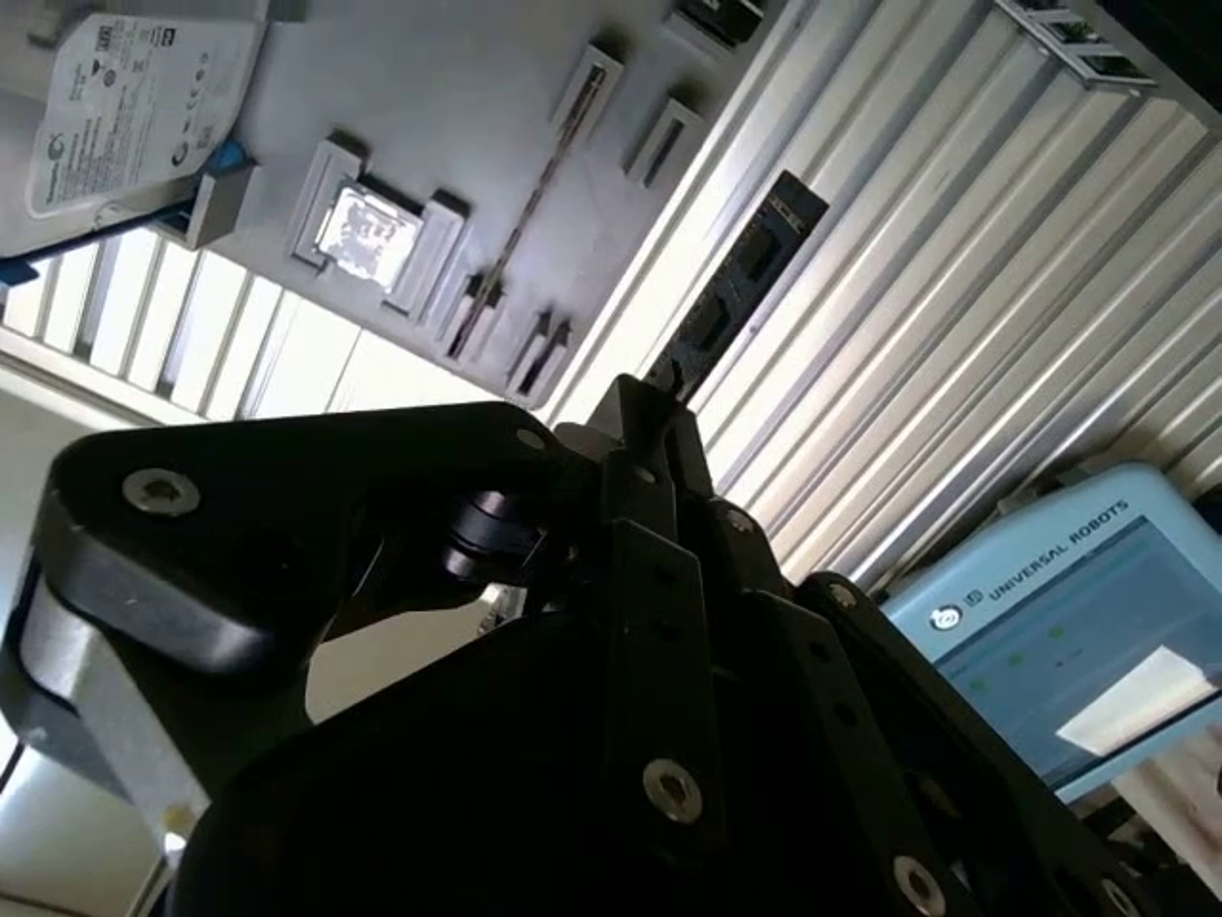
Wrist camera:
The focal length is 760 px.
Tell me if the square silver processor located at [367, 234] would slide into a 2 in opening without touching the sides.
yep
